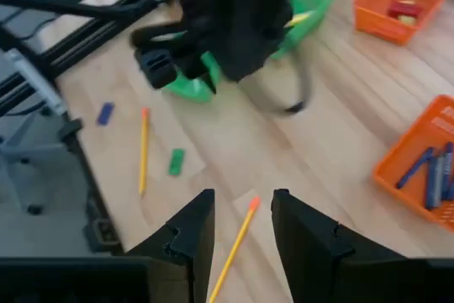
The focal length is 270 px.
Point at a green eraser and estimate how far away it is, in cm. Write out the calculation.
Pixel: (178, 152)
Edge pixels: (173, 175), (179, 149)
Apparent size = √((179 - 173)² + (175 - 149)²) = 27 px
Actual size ≈ 4.9 cm
Depth = focal length × actual size / apparent size = 270 × 4.9 / 27 = 49.0 cm
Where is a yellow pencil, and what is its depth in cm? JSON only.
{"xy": [255, 202], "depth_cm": 43.4}
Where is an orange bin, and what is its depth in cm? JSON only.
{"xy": [451, 122], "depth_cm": 38.1}
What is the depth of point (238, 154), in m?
0.471
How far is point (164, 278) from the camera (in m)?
0.040
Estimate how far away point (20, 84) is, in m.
0.657
